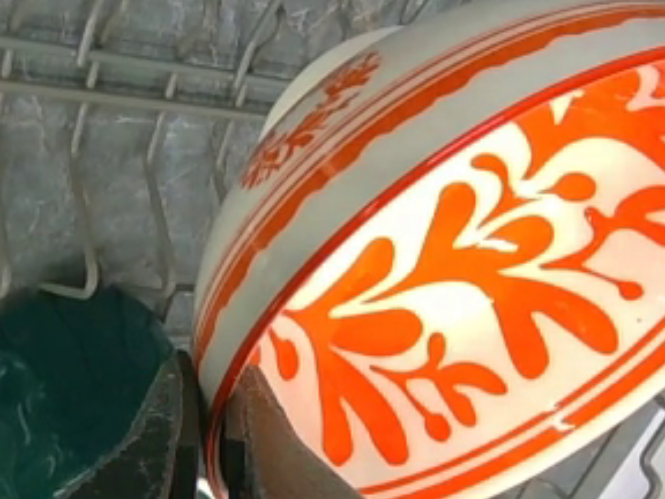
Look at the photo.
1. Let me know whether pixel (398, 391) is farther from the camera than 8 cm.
Yes
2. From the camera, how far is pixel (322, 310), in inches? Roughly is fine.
7 in.
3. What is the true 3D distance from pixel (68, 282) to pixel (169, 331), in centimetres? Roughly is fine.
About 6 cm, straight-line.
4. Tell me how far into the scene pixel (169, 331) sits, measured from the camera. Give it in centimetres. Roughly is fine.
37 cm.
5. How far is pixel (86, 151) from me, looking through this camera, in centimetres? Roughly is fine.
31 cm, roughly.
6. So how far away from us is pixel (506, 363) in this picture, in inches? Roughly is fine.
Around 8 in.
